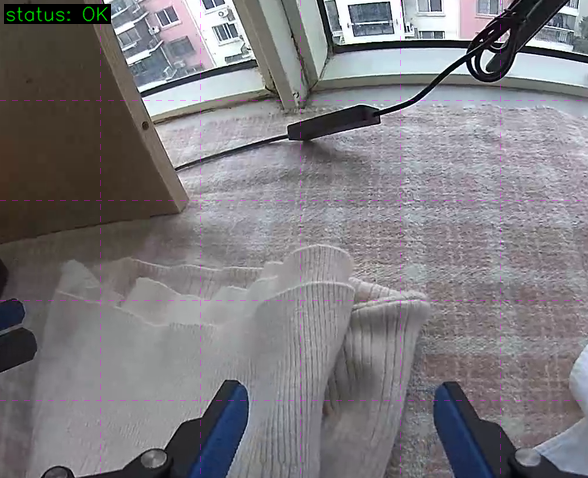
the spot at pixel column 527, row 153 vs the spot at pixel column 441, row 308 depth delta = 4.1 cm
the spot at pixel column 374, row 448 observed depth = 14.6 cm
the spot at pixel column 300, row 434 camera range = 13.0 cm
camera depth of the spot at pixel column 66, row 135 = 23.6 cm
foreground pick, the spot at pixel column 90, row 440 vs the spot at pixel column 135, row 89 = The spot at pixel column 90, row 440
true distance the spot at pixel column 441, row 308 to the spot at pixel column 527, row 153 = 14.2 cm
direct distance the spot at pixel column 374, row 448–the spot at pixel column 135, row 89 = 26.2 cm
